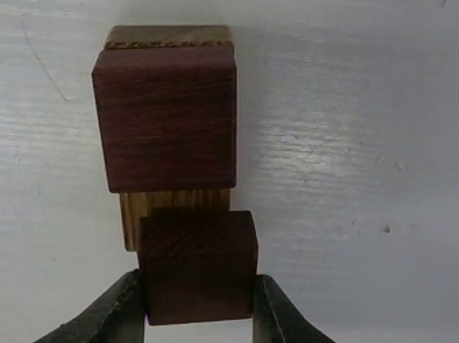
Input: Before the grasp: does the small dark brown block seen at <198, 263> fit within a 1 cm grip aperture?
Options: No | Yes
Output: No
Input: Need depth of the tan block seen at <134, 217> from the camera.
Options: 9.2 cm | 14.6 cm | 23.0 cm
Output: 14.6 cm
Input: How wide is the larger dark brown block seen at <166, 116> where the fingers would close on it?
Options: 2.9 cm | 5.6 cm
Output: 2.9 cm
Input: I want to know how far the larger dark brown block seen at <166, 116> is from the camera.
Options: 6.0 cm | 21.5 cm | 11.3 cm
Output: 11.3 cm
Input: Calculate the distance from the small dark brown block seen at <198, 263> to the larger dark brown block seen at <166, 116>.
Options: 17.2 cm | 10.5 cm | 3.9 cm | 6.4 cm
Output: 3.9 cm
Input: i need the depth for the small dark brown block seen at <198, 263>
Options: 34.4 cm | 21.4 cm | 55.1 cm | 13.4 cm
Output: 13.4 cm
